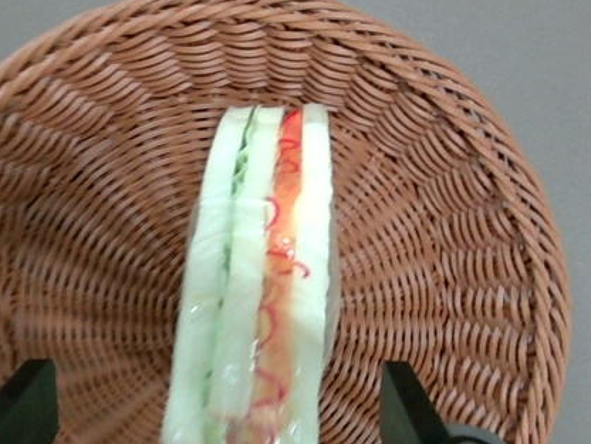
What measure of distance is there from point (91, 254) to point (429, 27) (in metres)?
0.204

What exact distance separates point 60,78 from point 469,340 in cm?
22.3

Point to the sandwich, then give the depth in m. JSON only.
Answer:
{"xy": [256, 299], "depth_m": 0.178}

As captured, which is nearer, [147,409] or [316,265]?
[316,265]

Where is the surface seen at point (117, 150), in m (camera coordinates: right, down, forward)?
(-0.086, -0.035, 0.259)

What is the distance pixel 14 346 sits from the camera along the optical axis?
26.9cm

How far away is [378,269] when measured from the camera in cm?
27.5

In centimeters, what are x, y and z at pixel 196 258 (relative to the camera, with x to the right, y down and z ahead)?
(-3.4, 1.2, 18.8)

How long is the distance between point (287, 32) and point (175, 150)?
0.080 meters

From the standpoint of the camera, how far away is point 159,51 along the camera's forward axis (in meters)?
0.228

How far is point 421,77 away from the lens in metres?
0.225

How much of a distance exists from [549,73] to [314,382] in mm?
216

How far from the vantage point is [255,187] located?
7.94 inches

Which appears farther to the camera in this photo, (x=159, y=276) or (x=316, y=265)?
(x=159, y=276)

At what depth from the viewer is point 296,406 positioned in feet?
0.546

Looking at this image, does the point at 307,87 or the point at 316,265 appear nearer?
the point at 316,265

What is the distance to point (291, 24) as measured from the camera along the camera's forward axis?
218 mm

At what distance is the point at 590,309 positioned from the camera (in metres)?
0.311
